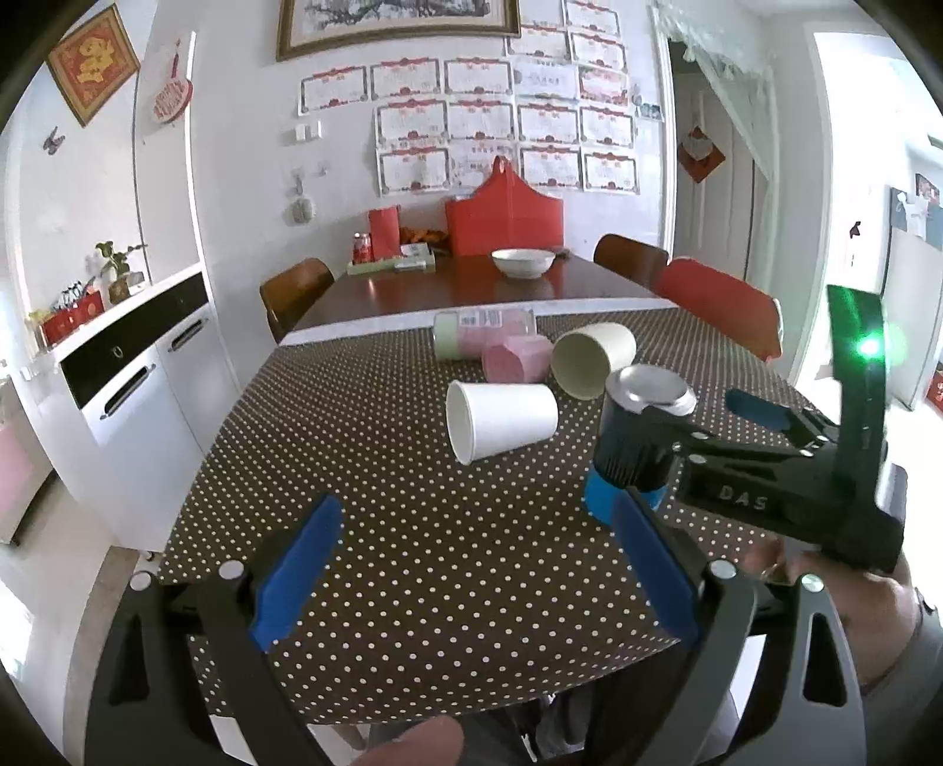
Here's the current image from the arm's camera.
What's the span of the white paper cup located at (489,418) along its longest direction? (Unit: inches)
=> Measured along its longest side, the white paper cup located at (489,418) is about 4.1 inches.
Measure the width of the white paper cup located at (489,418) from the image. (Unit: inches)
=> The white paper cup located at (489,418) measures 2.3 inches across.
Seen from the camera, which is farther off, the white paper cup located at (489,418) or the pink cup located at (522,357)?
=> Between the pink cup located at (522,357) and the white paper cup located at (489,418), the one that lies farther from the camera is the pink cup.
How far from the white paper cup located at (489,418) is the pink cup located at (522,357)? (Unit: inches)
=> Taking depth into account, the pink cup located at (522,357) and the white paper cup located at (489,418) are 4.7 inches apart.
